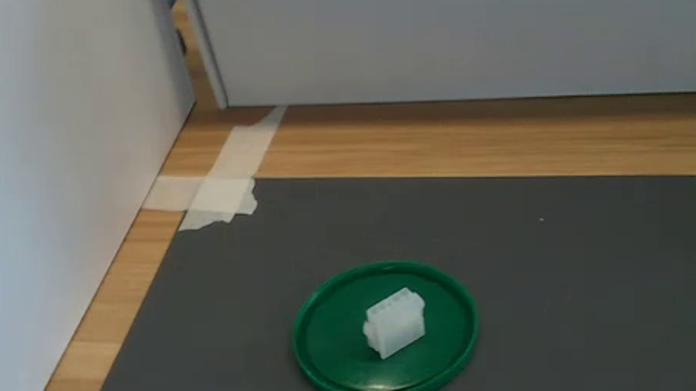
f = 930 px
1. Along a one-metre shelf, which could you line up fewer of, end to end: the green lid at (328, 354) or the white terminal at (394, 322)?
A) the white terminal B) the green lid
B
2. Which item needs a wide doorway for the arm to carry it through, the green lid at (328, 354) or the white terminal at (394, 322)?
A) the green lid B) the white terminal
A
